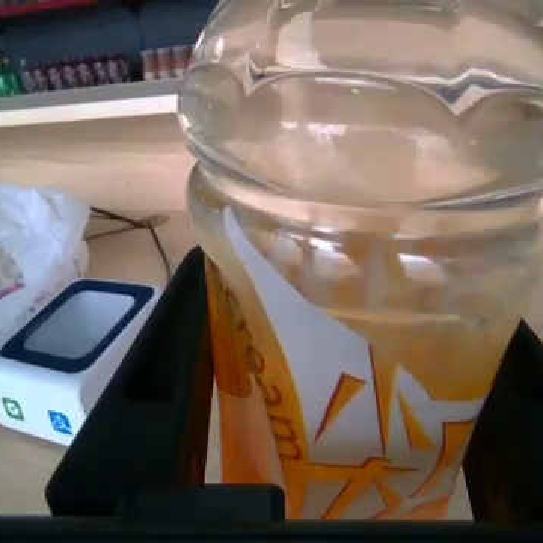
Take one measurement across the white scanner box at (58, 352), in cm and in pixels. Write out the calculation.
True size ≈ 12.1 cm
Edges: (12, 428), (102, 280)
Size in the image = √((102 - 12)² + (428 - 280)²) = 173 px
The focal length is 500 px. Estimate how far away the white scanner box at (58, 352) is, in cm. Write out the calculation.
Distance from the camera = focal length × true size / size in the image = 500 × 12.1 / 173 = 35.0 cm
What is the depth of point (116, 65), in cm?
196.7
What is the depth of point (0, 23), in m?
2.05
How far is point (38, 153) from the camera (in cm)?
74.9
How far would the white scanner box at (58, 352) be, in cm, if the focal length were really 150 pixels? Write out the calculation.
Distance from the camera = focal length × true size / size in the image = 150 × 12.1 / 173 = 10.5 cm
